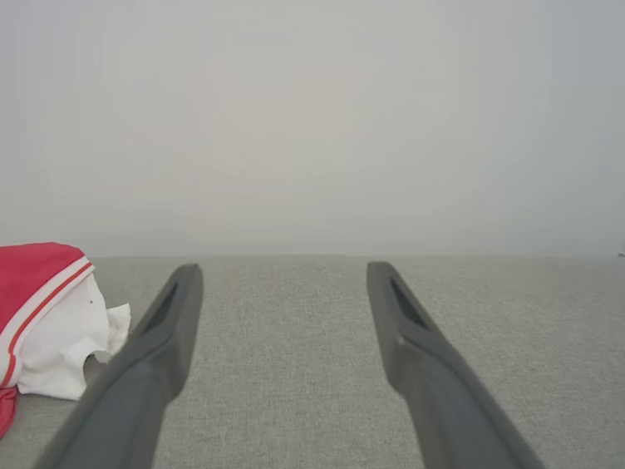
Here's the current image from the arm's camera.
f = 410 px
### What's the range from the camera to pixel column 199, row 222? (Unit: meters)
Its depth is about 0.613 m.

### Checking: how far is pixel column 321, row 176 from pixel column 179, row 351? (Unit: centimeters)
Somewhere around 54.7 cm.

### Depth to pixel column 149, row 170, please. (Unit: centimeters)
About 56.5 cm from the camera.

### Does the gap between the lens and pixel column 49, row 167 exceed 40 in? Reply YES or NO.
NO

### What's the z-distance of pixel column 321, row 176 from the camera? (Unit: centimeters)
Close to 61.2 cm.

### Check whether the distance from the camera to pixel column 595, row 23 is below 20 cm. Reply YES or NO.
NO

